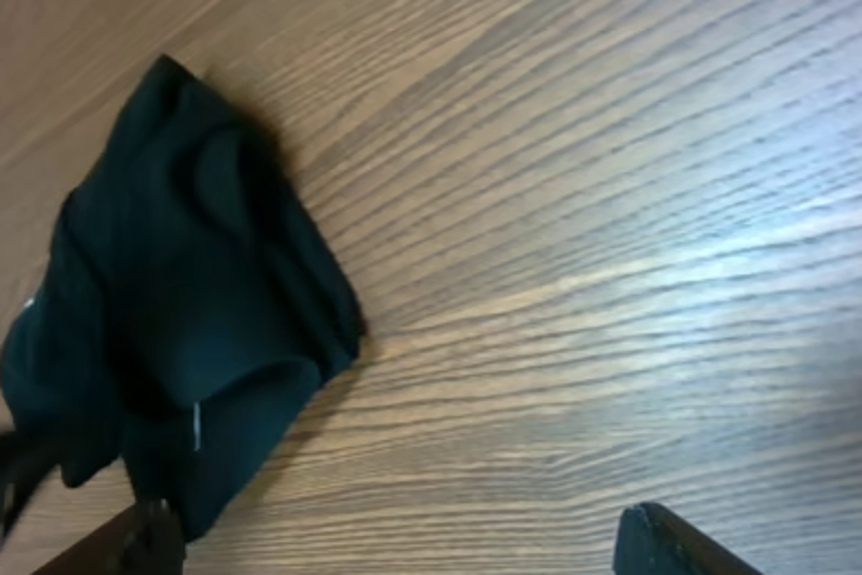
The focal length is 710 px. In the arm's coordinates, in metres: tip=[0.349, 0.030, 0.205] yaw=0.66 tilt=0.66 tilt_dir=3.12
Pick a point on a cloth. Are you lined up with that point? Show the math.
Cloth: pixel (188, 327)
Going straight down, the gripper lands at: (683, 356)
Error right in the picture ≈ -0.247 m
Error up in the picture ≈ 0.000 m
Picture right, in the arm's axes = (cos(yaw), sin(yaw)) = (cos(0.66), sin(0.66)) = (0.790, 0.613)
Picture up, in the arm's axes = (-sin(yaw), cos(yaw)) = (-0.613, 0.790)
Move = error right × picture right + error up × picture up = -0.247 × (0.790, 0.613) + 0.000 × (-0.613, 0.790) = (-0.195, -0.151) m
Goal = tip + move = (0.349, 0.030) + (-0.195, -0.151) = (0.154, -0.121) m
Distance to move = √((-0.195)² + (-0.151)²) = 0.247 m
Lined up (within 0.02 m)? 0.247 ≥ 0.02, so no
